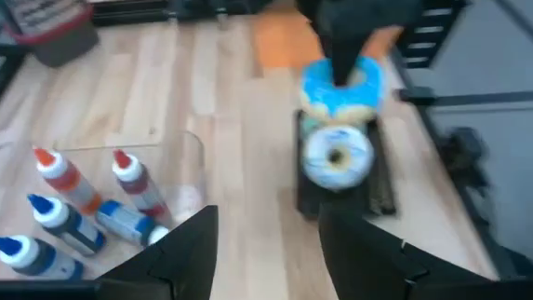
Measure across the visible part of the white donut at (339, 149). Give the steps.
True span ≈ 8.3 cm
Edge pixels: (302, 158), (372, 158)
Span in the image = 372 - 302 = 70 px
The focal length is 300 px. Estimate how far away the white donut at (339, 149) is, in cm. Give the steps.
Depth = focal length * true span / span in the image = 300 * 8.3 / 70 = 35.6 cm
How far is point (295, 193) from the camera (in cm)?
40.7
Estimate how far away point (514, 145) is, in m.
1.410
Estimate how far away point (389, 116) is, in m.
0.481
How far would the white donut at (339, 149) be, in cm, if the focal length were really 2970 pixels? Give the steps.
Depth = focal length * true span / span in the image = 2970 * 8.3 / 70 = 352.2 cm
